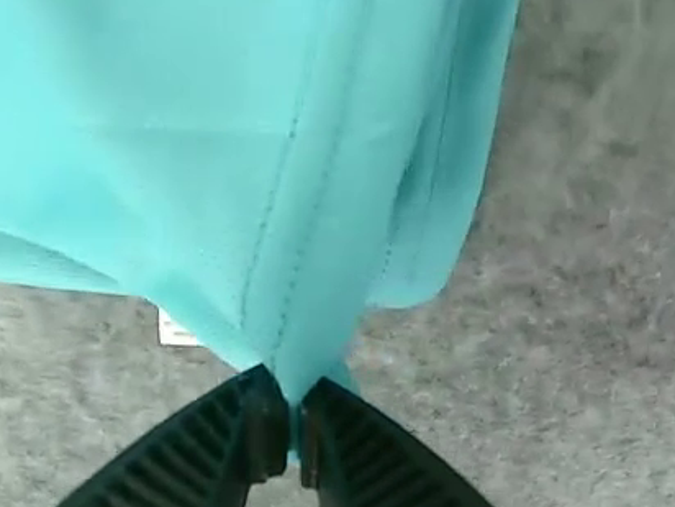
point (64,414)/point (56,9) closer to camera = point (56,9)
estimated depth of point (223,155) (cm) = 15.6
straight-line distance point (223,155) to point (389,376) (cm) = 8.2
point (169,256) depth (cm) = 16.3
camera proximity point (580,56) vs point (389,376) = point (580,56)
spatial distance point (169,256) to point (56,9) (cm) = 5.4
point (156,66) depth value (cm) = 15.1
estimated 3D distance, point (156,66) to point (580,56) (cm) = 8.7
